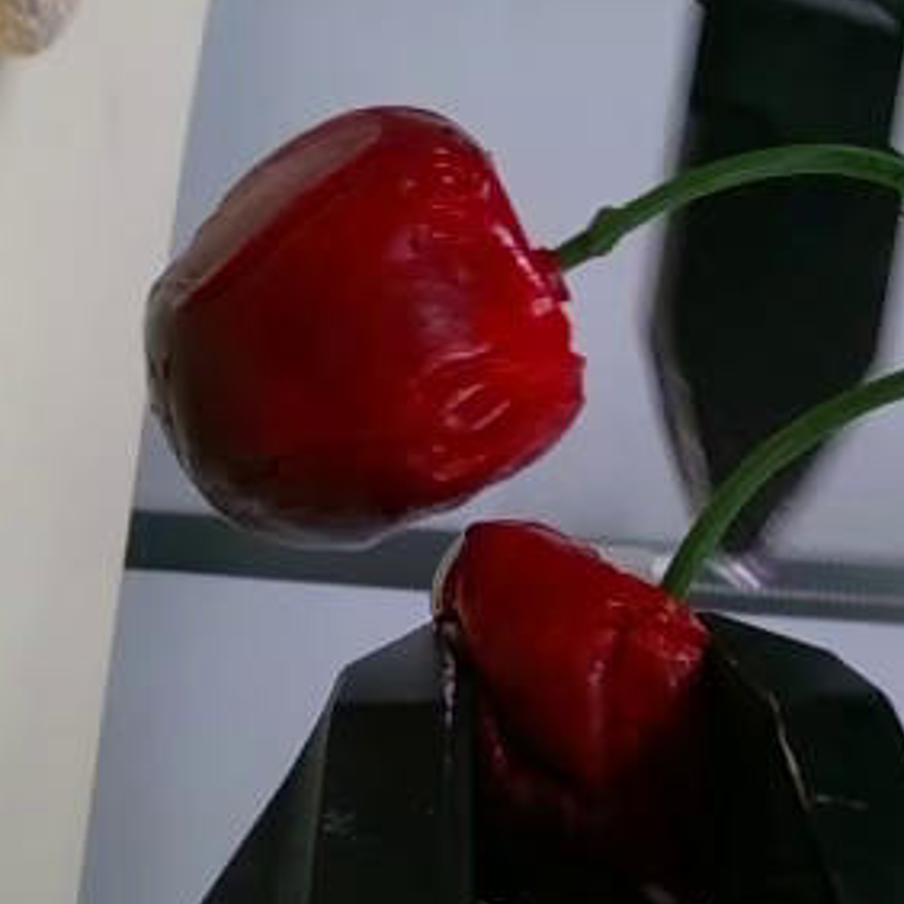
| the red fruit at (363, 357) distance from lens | 8.5 centimetres |
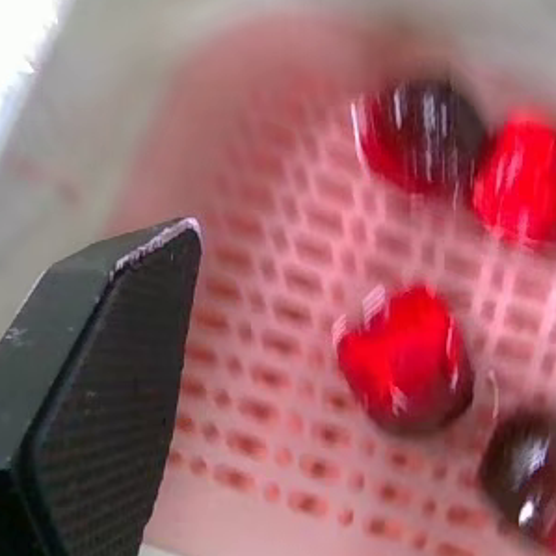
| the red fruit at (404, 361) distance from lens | 16.4 centimetres |
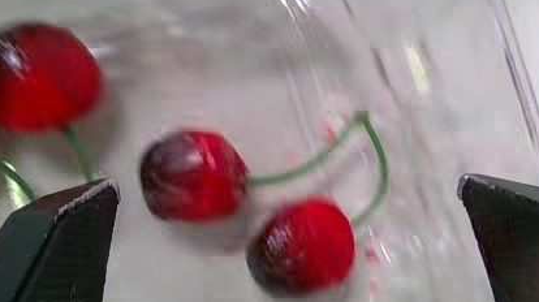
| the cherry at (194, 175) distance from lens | 14.4 centimetres |
